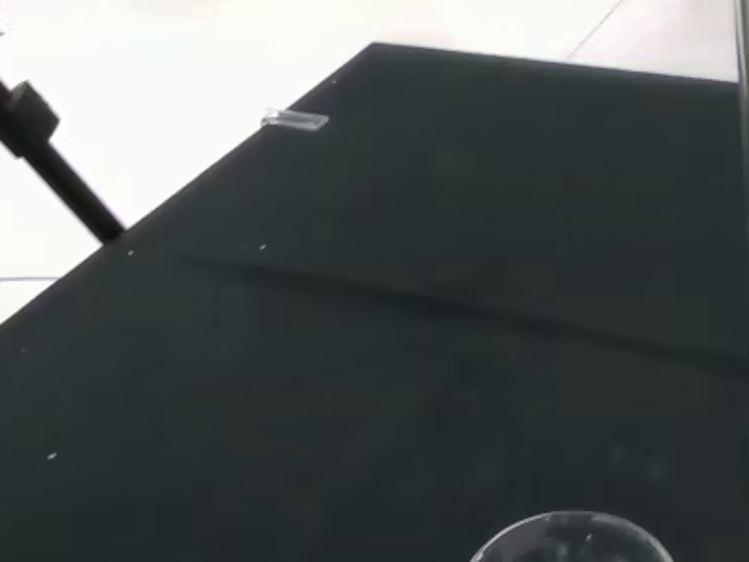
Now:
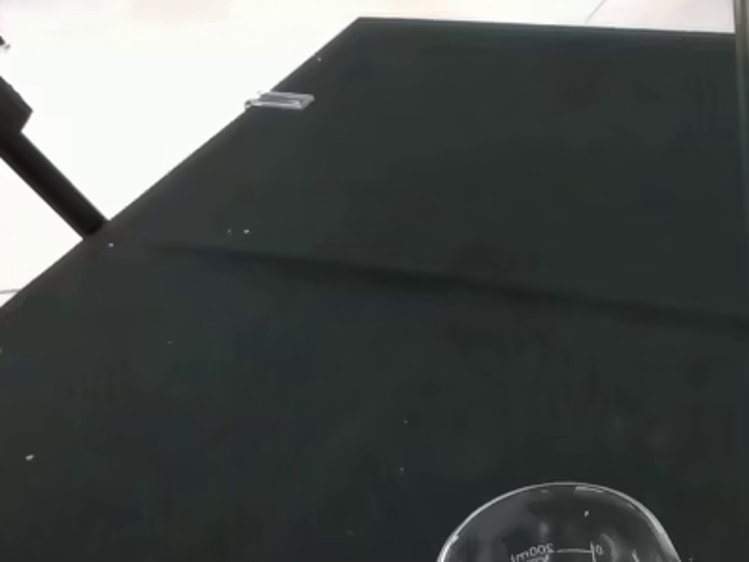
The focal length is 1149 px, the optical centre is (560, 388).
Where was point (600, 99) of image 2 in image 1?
[606, 137]
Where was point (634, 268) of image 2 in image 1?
[636, 305]
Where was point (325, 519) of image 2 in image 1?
[338, 530]
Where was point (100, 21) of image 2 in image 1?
[96, 15]
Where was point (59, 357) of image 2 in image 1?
[80, 360]
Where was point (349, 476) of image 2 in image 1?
[361, 490]
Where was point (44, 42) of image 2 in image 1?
[38, 32]
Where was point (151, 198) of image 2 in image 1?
[170, 209]
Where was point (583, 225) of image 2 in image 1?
[588, 260]
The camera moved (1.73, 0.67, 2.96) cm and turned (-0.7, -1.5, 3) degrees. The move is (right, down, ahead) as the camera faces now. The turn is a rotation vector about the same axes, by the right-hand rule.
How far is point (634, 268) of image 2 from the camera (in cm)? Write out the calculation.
In image 1: (636, 305)
Lens distortion: small
With the camera's turn undone = (636, 305) rotated by (0.7, 1.5, -3) degrees = (662, 286)
Shift in x = 662 - 634 = 28 px
Pixels from centre = 662 - 560 = 102 px
Depth = (focal length × move right - pixels from centre × move ahead) / shift = (1149 × 1.73 - 102 × 2.96) / 28 = (1987.77 - 301.92) / 28 = 1685.85 / 28 = 60.2 cm
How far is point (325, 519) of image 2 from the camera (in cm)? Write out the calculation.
In image 1: (338, 530)
Lens distortion: small
With the camera's turn undone = (338, 530) rotated by (0.7, 1.5, -3) degrees = (377, 526)
Shift in x = 377 - 325 = 52 px
Pixels from centre = 377 - 560 = -183 px
Depth = (focal length × move right - pixels from centre × move ahead) / shift = (1149 × 1.73 - (-183) × 2.96) / 52 = (1987.77 - (-541.68)) / 52 = 2529.45 / 52 = 48.6 cm
